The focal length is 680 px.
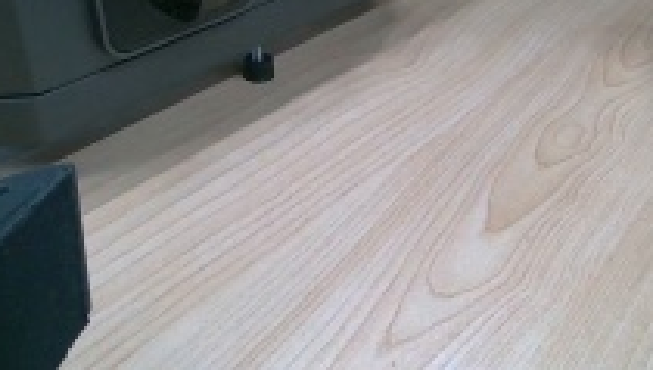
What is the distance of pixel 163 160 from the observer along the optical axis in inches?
10.02

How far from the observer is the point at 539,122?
0.959 feet

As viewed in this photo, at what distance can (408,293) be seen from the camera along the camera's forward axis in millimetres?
203

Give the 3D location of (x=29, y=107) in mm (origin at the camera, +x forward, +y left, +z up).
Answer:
(221, 98, 26)

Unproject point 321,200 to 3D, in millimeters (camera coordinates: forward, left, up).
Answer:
(238, 2, -5)

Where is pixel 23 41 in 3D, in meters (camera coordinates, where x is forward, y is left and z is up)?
(0.208, 0.095, 0.045)

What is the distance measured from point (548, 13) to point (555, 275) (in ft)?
0.775

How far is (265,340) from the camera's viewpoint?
0.607ft

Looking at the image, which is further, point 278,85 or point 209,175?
point 278,85

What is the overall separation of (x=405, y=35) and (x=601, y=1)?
0.149m

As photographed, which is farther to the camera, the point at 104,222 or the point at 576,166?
the point at 576,166

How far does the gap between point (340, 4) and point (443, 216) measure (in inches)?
6.15

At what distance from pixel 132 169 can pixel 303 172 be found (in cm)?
6.3

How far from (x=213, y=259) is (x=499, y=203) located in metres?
0.103

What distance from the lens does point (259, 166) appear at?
254 millimetres

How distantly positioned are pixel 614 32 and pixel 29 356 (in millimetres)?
378

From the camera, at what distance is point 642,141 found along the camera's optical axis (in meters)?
0.284

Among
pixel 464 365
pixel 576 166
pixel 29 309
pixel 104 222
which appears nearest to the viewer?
pixel 29 309

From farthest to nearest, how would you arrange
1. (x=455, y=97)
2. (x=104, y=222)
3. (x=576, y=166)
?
(x=455, y=97)
(x=576, y=166)
(x=104, y=222)

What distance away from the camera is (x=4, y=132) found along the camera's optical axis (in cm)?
22.6

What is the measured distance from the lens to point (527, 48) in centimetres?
35.9

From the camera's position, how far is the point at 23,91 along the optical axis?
0.218m

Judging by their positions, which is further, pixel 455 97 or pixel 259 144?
pixel 455 97
